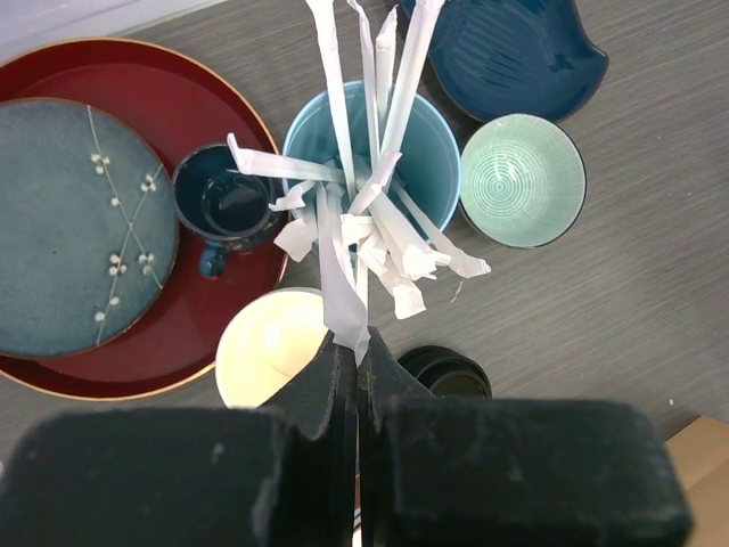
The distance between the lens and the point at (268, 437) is 3.4 centimeters.
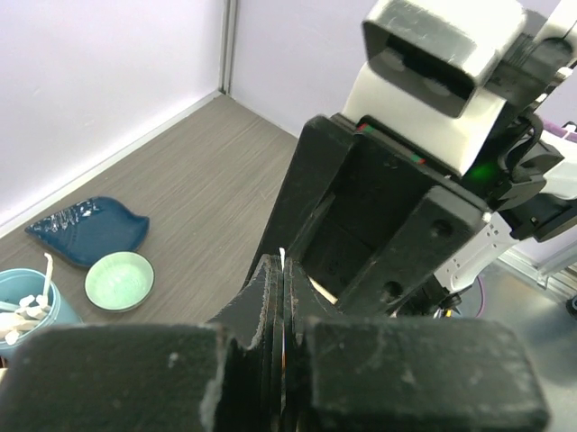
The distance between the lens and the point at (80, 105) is 70.5 centimeters.
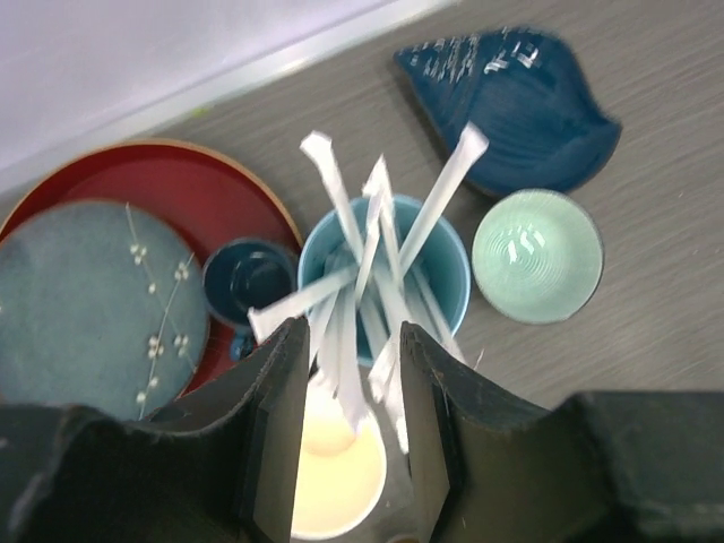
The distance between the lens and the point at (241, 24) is 40.1 centimeters.
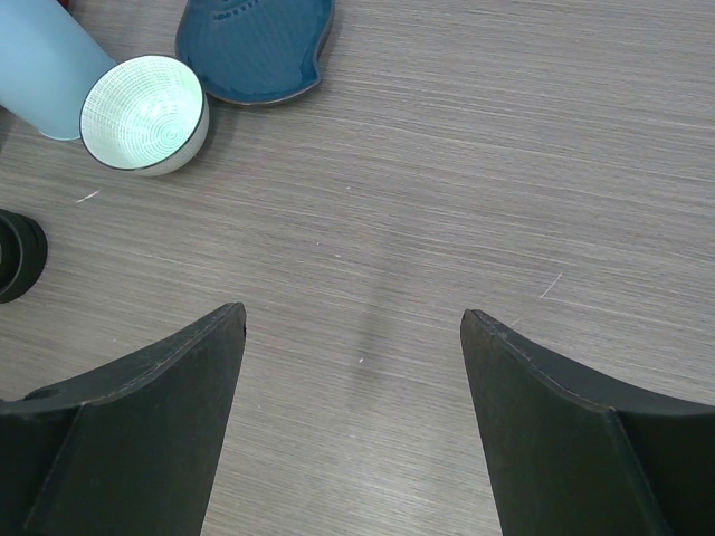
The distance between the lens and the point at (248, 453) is 34.8 centimeters.
